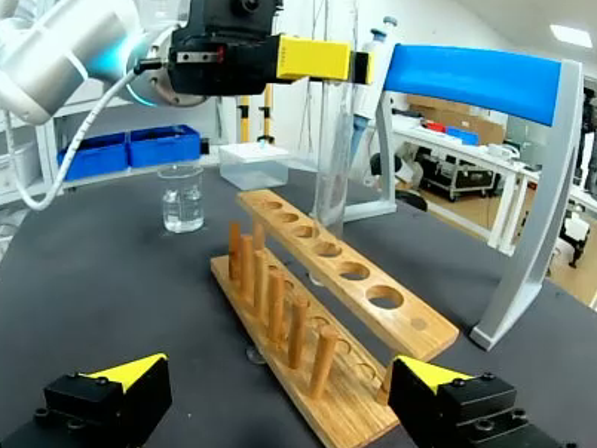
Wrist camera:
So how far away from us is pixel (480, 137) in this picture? 109.7in
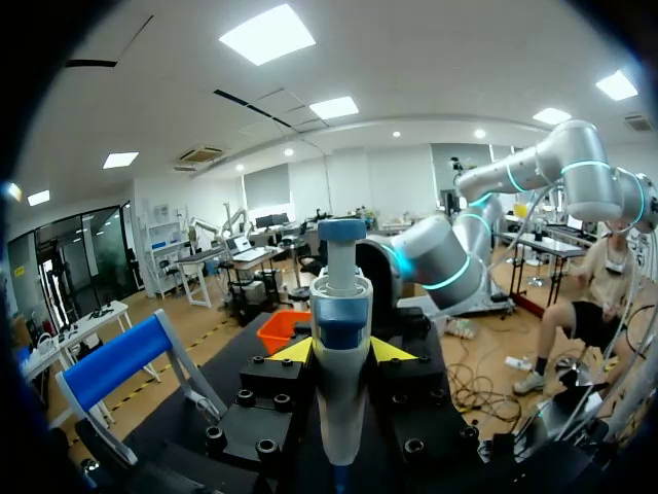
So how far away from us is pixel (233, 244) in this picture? 88.1in
